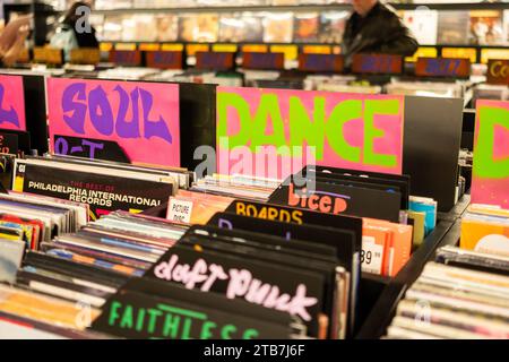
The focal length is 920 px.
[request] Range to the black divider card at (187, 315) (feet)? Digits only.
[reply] 4.8
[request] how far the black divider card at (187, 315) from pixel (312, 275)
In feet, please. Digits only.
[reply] 0.7
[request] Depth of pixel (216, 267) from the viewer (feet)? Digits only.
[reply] 5.0
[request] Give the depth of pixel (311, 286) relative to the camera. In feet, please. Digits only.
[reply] 4.8
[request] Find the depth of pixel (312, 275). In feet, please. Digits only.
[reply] 4.8
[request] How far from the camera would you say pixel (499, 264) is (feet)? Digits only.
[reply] 5.3
